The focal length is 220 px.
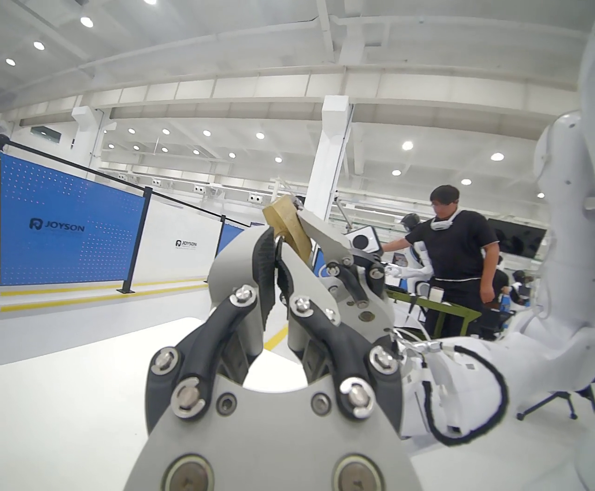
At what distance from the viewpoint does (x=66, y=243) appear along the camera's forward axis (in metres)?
1.753

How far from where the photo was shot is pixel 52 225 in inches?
64.26

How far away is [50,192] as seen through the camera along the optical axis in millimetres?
1573

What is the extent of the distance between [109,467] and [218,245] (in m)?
3.618

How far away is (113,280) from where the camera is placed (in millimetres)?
2202

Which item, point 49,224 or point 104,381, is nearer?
point 104,381

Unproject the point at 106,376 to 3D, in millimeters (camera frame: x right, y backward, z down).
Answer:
(-319, -384, 234)

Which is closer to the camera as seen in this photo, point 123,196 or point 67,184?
point 67,184

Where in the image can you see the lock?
[283,222]

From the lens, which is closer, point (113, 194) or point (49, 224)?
point (49, 224)

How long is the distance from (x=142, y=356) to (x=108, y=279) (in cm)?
220.7

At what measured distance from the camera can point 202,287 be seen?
128.93 inches

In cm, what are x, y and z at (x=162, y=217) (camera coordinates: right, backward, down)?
(-140.6, -260.1, -36.4)

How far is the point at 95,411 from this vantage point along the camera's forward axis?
30.7cm

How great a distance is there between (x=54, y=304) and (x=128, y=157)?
28.460ft

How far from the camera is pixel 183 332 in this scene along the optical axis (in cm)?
62.2

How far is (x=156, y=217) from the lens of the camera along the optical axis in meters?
2.533

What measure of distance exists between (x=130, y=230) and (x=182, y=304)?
0.942 metres

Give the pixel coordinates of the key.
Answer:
(277,241)
